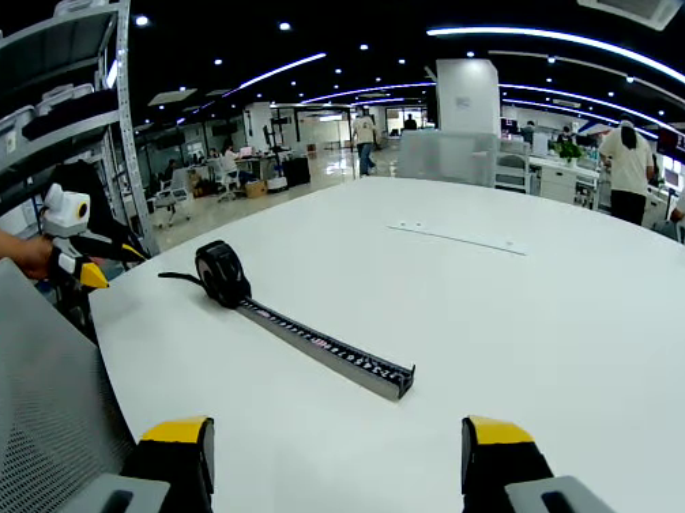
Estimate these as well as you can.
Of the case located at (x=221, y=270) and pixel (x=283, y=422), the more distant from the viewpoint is the case located at (x=221, y=270).
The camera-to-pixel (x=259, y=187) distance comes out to 186 inches.
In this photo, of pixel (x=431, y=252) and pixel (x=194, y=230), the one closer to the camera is pixel (x=431, y=252).
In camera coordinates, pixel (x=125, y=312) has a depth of 15 inches.
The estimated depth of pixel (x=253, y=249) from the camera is 23 inches.
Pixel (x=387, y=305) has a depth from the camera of 14 inches.
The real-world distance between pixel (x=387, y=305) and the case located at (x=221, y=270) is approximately 9 inches.
